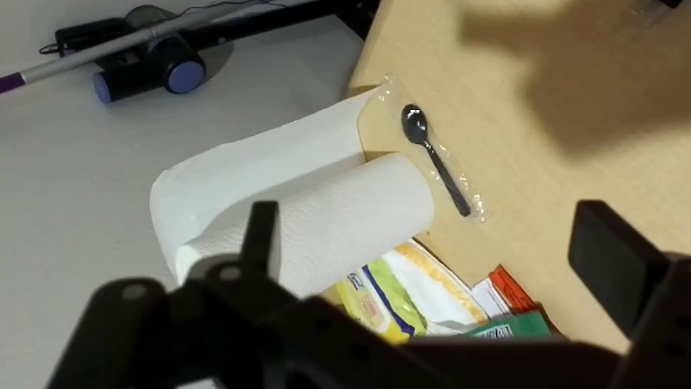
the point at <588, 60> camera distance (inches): 17.5
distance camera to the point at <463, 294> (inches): 24.7
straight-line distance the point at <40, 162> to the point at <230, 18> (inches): 20.9
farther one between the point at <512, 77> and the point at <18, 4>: point at <18, 4>
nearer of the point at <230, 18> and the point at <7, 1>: point at <7, 1>
